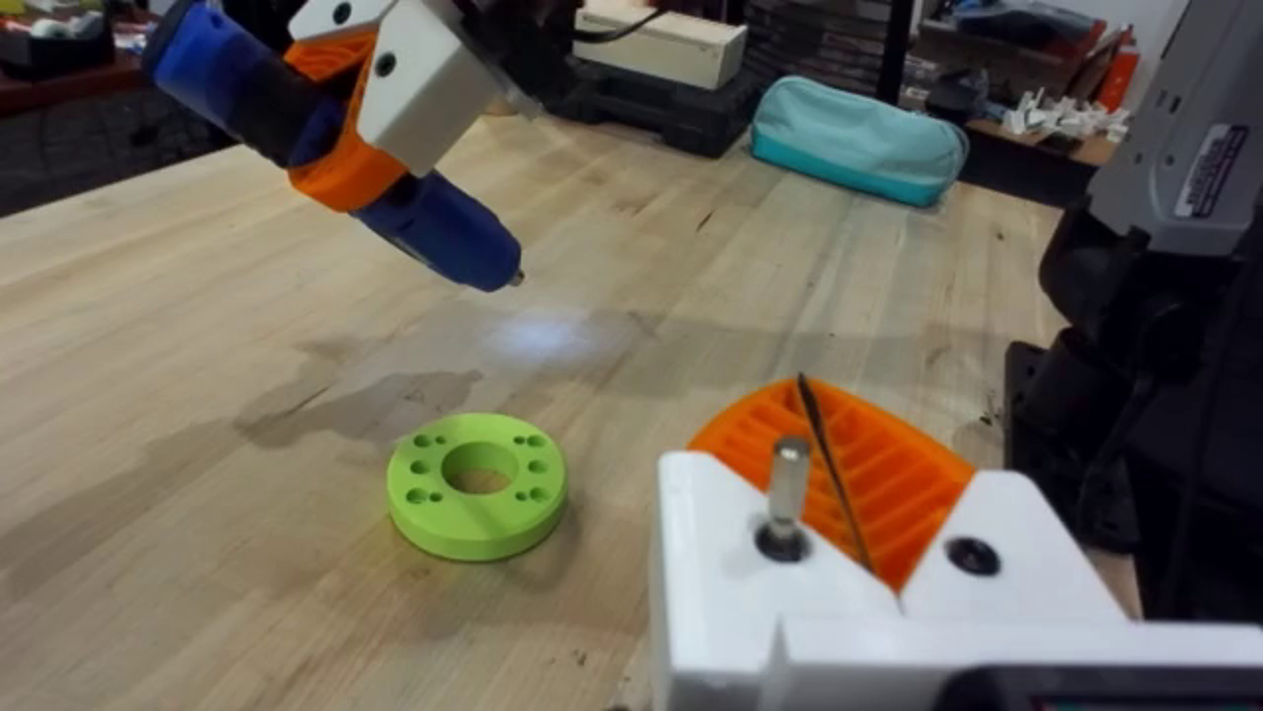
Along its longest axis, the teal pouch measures 23 cm.
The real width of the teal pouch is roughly 10 cm.
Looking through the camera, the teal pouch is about 80 cm away.
